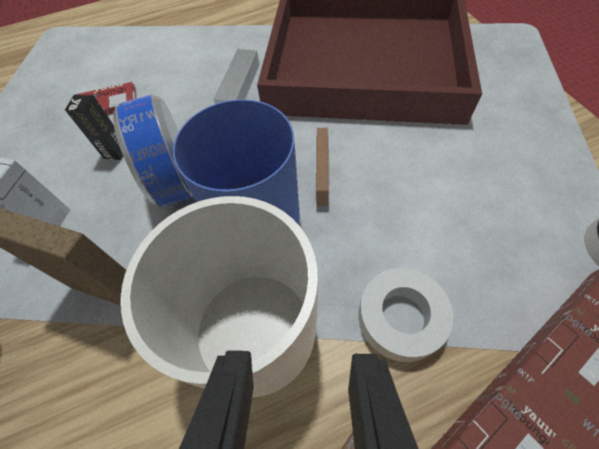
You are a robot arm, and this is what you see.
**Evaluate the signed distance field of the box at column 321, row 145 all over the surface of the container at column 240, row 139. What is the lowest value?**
0.6 in

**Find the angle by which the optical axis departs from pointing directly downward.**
30°

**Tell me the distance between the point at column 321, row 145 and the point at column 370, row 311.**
5.8 in

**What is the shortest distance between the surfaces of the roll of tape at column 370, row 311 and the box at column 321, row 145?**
3.0 in

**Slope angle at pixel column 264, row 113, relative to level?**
90°

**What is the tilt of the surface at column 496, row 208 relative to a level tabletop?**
0°

